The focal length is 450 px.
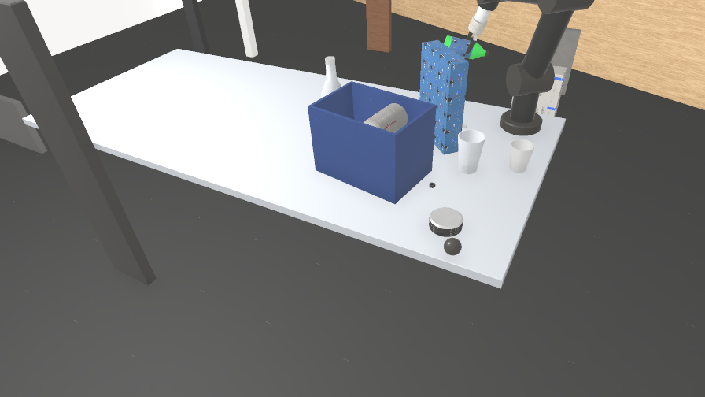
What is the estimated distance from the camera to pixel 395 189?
4.051 feet

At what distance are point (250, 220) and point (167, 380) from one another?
893 millimetres

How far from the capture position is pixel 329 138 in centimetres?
129.7

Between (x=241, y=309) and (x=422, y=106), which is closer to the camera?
(x=422, y=106)

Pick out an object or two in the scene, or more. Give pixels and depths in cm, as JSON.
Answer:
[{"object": "ball", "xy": [452, 246], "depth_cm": 107.2}, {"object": "box", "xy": [444, 91], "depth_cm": 134.6}, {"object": "cup", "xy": [470, 150], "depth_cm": 129.9}, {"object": "bottle", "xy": [463, 46], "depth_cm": 187.4}]

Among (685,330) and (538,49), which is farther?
(685,330)

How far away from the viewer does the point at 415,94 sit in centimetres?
180.8

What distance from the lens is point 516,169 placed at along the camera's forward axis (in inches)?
53.03

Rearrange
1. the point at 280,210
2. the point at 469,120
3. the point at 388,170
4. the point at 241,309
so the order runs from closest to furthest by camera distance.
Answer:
the point at 388,170
the point at 280,210
the point at 469,120
the point at 241,309

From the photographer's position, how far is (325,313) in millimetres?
1858

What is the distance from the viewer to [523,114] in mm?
1494

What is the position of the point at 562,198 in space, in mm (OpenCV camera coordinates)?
(1096, -2, 2358)

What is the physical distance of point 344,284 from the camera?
6.471 feet

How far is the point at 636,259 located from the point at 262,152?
1.683m

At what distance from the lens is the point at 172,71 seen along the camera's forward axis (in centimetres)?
213.7

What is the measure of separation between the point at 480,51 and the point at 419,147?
85.6cm

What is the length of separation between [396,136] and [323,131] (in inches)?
9.97

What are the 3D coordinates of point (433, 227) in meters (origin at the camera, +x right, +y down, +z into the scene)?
(0.206, 0.073, 1.148)
